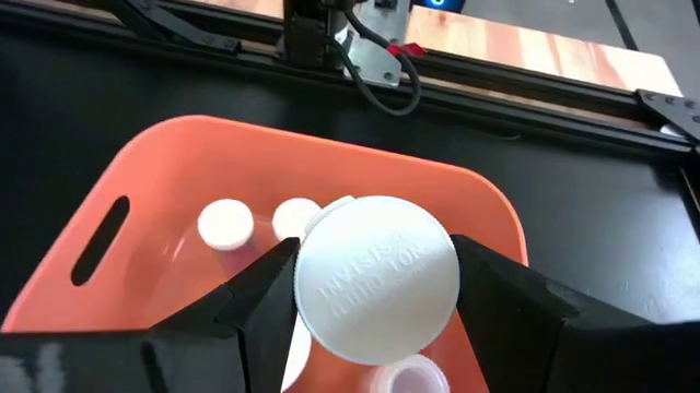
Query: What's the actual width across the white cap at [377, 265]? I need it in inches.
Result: 1.7
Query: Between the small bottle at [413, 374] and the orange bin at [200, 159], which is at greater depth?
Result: orange bin
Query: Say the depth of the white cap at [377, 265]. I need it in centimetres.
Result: 9.1
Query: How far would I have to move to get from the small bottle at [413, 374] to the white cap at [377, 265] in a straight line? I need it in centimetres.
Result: 8.1
